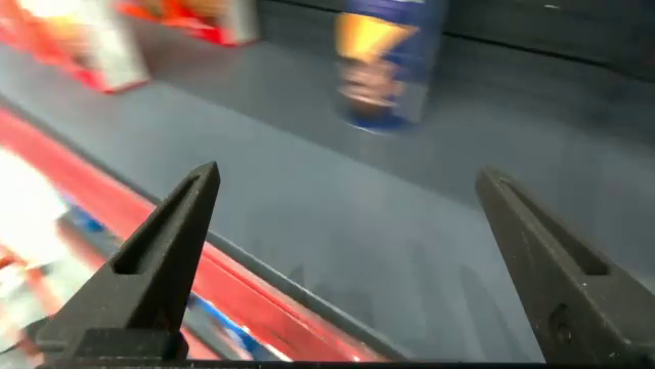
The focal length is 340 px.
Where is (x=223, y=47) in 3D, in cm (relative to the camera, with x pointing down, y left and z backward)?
(-19.1, 14.5, -47.5)

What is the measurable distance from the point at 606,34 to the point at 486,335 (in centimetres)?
30.5

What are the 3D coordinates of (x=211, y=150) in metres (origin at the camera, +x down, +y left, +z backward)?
(-0.031, 0.107, -0.314)

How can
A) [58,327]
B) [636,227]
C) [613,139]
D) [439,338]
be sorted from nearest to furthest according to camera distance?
[58,327] → [439,338] → [636,227] → [613,139]

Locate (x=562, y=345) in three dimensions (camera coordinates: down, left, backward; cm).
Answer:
(3.9, -5.6, -8.0)

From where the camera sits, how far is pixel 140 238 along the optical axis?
86 millimetres

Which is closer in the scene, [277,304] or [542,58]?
[277,304]

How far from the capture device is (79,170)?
1.017ft

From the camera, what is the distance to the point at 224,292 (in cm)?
22.7

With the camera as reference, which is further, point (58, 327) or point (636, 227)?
point (636, 227)

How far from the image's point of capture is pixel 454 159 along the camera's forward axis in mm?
296

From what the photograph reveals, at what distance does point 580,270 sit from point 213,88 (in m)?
0.39

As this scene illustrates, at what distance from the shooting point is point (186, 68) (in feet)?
1.42

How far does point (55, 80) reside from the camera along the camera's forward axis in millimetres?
415

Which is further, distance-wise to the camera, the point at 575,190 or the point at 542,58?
the point at 542,58

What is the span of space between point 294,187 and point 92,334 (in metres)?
0.22

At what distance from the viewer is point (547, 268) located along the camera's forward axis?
84 millimetres

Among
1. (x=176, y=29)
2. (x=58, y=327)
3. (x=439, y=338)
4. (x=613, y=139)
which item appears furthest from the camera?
(x=176, y=29)

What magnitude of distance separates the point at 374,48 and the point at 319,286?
20.3 centimetres

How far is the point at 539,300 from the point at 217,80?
0.40m

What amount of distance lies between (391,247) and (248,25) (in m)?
0.41

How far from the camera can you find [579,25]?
0.32 metres

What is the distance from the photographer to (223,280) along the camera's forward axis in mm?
227
